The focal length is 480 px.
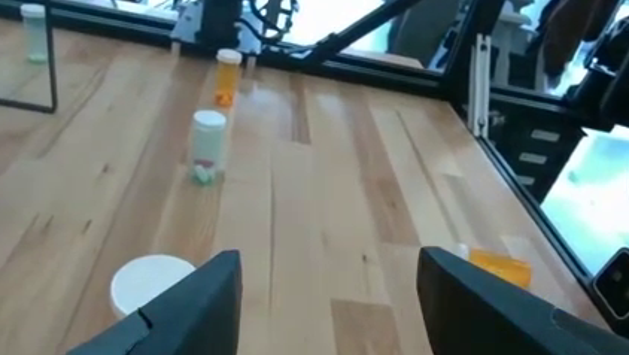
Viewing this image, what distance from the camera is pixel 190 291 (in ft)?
0.263

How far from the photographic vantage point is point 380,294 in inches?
14.42

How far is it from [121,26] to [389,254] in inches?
19.96

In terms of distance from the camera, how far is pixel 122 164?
16.69 inches

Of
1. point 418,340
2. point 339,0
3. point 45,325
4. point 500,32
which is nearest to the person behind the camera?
point 45,325

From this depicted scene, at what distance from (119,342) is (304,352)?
0.260m

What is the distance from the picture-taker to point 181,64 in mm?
646

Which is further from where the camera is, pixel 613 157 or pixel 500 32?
pixel 613 157

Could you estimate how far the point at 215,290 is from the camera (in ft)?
0.265

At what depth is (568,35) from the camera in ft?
7.167

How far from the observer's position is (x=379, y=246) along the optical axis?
1.365 feet

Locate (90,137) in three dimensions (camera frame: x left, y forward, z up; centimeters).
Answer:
(21.4, 44.8, 3.8)

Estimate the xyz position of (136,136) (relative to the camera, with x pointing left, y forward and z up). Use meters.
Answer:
(0.176, 0.468, 0.040)

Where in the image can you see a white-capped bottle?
[151, 284]

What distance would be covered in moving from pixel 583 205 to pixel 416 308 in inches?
102.52

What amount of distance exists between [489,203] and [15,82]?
20.71 inches

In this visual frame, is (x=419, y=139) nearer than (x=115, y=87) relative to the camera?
No

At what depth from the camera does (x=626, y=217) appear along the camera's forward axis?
2.601 m
